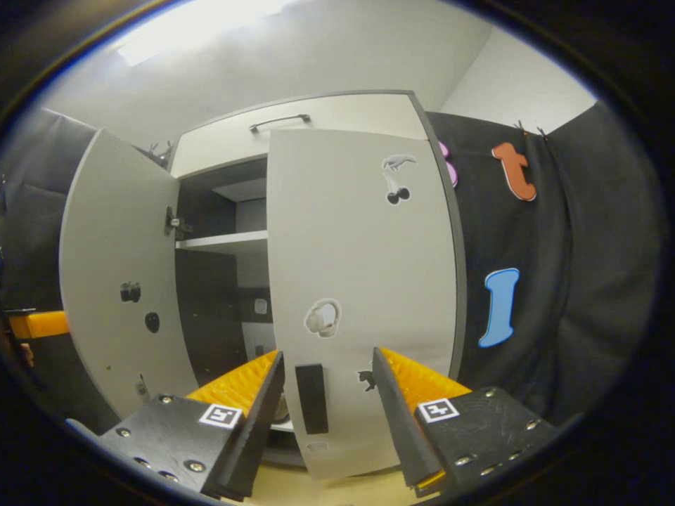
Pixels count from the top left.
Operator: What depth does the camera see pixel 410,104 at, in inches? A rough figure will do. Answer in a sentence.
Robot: It's about 13in away.
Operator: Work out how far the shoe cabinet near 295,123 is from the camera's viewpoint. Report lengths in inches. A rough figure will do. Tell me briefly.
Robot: 14in or so.
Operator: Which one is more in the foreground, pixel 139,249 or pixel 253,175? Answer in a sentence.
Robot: That's pixel 139,249.
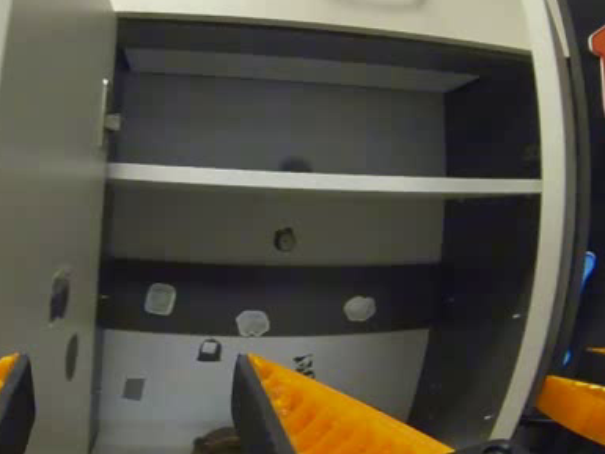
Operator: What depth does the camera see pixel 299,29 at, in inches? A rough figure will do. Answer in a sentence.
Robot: It's about 16in away.
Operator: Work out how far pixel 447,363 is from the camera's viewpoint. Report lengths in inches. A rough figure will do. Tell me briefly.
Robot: 25in or so.
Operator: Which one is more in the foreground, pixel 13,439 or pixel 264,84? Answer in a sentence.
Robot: That's pixel 13,439.
